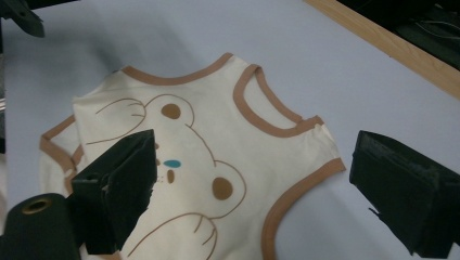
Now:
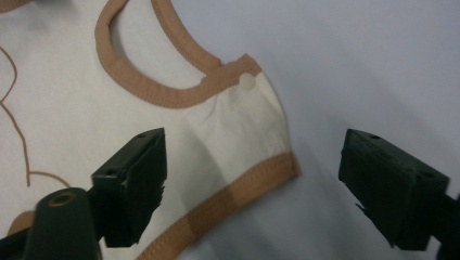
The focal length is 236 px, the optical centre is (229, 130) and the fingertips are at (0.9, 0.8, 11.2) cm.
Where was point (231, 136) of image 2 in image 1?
[314, 150]
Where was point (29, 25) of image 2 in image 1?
[195, 91]
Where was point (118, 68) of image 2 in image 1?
[252, 116]
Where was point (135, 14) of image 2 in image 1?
[251, 91]
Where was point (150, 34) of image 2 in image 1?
[262, 101]
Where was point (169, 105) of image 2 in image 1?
[280, 135]
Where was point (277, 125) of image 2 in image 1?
[334, 146]
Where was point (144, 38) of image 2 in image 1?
[259, 103]
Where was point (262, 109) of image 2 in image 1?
[326, 140]
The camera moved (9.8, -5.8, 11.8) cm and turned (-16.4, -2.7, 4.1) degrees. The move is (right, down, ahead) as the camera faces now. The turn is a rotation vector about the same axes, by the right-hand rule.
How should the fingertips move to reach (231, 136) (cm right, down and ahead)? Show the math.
Match in image 1: (314, 150)
Lens distortion: small
Without the rotation = (314, 150) rotated by (16.4, 2.7, -4.1) degrees = (328, 75)
Parallax in x = 328 − 231 = 97 px
Pixels from centre = 328 − 229 = 99 px
Depth = (focal length × move right − pixels from centre × move ahead) ÷ parallax = (236 × 9.8 − 99 × 11.8) ÷ 97 = (2312.8 − 1168.2) ÷ 97 = 1144.6 ÷ 97 = 11.8 cm
Right of the camera = (x − centre x) × depth ÷ focal length = (231 − 229) × 11.8 ÷ 236 = 0.1 cm
Down from the camera = (y − centre y) × depth ÷ focal length = (136 − 130) × 11.8 ÷ 236 = 0.3 cm
From the fingertips = (right, down, depth) − fingertips = (0.1, 0.3, 11.8) − (0.9, 0.8, 11.2) = (-0.8, -0.5, 0.6) cm
Is that point where the fingertips would close? maybe
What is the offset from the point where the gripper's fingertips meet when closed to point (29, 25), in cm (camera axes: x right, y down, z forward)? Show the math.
Match in image 1: (195, 91)
Lens distortion: small
Without the rotation = (195, 91) rotated by (16.4, 2.7, -4.1) degrees = (198, 19)
Parallax in x = 198 − 29 = 169 px
Pixels from centre = 198 − 229 = -31 px
Depth = (focal length × move right − pixels from centre × move ahead) ÷ parallax = (236 × 9.8 − (-31) × 11.8) ÷ 169 = (2312.8 − (-365.8)) ÷ 169 = 2678.6 ÷ 169 = 15.8 cm
Right of the camera = (x − centre x) × depth ÷ focal length = (29 − 229) × 15.8 ÷ 236 = -13.4 cm
Down from the camera = (y − centre y) × depth ÷ focal length = (25 − 130) × 15.8 ÷ 236 = -7.0 cm
From the fingertips = (right, down, depth) − fingertips = (-13.4, -7.0, 15.8) − (0.9, 0.8, 11.2) = (-14.3, -7.8, 4.6) cm
Is that point where the fingertips would close? no
